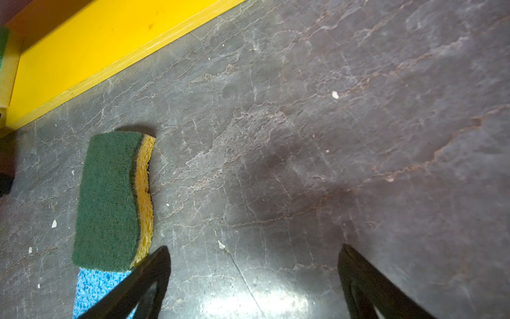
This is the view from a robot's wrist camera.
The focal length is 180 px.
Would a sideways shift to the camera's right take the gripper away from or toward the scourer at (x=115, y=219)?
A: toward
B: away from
B
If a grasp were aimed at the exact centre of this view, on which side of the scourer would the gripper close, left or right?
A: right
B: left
A
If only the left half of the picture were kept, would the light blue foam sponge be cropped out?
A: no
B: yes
A
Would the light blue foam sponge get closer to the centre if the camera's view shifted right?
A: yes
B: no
B
